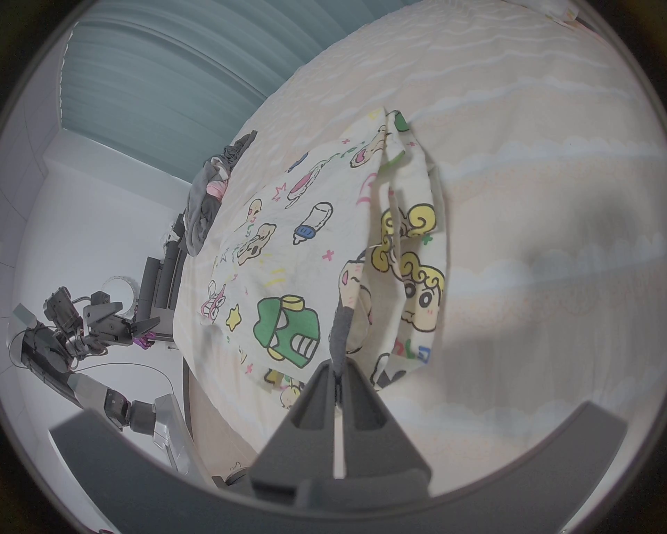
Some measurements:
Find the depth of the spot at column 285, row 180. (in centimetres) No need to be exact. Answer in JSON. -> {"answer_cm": 18}
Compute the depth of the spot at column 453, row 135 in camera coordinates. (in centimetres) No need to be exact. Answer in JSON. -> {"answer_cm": 10}
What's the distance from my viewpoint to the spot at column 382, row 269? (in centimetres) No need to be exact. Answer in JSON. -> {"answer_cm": 9}
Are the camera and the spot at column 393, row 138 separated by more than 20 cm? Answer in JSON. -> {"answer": false}
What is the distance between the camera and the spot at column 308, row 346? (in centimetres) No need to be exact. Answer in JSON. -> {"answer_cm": 9}
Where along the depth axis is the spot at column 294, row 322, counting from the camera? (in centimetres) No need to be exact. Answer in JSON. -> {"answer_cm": 9}
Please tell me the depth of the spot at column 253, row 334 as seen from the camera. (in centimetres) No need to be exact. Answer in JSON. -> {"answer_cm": 10}
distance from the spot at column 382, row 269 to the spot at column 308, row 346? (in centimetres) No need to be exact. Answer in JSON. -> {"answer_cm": 5}
